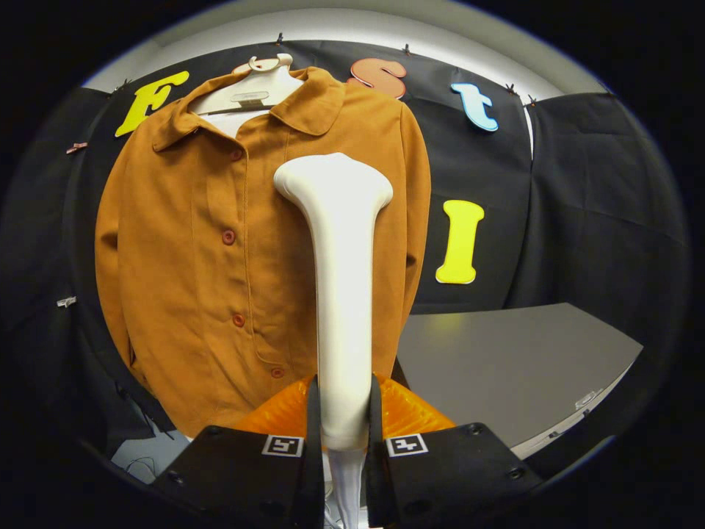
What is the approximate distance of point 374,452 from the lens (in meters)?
0.06

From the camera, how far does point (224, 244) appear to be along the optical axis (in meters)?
0.21

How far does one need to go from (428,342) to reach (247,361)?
0.749ft

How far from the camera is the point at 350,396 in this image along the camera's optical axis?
0.11 metres

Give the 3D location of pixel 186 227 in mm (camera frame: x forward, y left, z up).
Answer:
(200, 168, 46)

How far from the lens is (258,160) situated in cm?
20.1

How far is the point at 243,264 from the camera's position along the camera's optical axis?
0.21 metres

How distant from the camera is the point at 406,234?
232 millimetres

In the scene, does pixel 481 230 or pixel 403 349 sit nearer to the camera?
pixel 403 349

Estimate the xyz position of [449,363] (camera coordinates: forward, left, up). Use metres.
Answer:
(0.245, -0.116, -0.132)

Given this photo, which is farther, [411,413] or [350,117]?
[350,117]

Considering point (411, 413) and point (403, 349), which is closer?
point (411, 413)

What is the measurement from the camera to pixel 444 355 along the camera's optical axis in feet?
0.85

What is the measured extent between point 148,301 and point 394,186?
1.007 ft

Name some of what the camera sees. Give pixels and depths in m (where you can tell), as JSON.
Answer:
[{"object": "white hanger", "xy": [253, 85]}, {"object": "grey table", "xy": [518, 366], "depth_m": 0.219}, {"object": "mustard-brown buttoned shirt", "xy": [202, 258], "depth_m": 0.207}, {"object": "white garment steamer", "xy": [341, 279], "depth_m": 0.127}]

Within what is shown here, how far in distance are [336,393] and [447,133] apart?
0.84m

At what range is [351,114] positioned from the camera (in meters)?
0.21

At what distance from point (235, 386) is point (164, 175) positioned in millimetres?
288
